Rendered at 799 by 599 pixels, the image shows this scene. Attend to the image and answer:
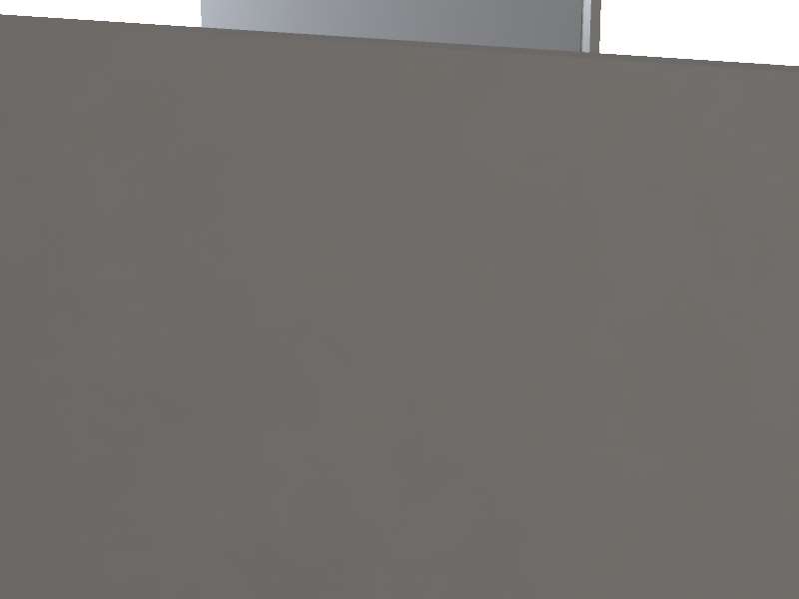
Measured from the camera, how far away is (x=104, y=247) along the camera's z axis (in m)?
1.46

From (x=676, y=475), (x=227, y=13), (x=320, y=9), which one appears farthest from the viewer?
(x=227, y=13)

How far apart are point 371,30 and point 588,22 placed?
0.888 feet

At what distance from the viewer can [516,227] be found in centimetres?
135.4

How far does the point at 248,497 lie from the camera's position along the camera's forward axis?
1473 millimetres

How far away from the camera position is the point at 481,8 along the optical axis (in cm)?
145.5

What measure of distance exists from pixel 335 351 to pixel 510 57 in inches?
9.27

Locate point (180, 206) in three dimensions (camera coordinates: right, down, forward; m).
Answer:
(-0.146, -0.062, 1.429)

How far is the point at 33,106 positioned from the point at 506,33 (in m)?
0.32

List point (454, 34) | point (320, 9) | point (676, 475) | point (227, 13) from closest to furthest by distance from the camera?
point (676, 475) → point (454, 34) → point (320, 9) → point (227, 13)

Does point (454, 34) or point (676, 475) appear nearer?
point (676, 475)

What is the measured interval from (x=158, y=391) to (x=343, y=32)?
327 millimetres

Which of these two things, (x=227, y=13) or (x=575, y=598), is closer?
(x=575, y=598)

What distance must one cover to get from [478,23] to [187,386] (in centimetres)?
31.8

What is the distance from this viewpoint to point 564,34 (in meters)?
1.38

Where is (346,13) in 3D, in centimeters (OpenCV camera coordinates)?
(-4.0, -21.5, 161.2)

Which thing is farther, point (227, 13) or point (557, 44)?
point (227, 13)

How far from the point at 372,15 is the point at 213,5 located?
0.856 ft

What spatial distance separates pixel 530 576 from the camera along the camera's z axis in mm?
1417

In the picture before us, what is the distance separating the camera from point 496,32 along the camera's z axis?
1.44 meters

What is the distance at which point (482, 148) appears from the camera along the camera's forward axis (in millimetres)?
1347

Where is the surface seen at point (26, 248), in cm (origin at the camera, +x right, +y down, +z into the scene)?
(-25.7, -3.5, 147.8)

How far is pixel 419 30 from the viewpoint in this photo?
1.53 m
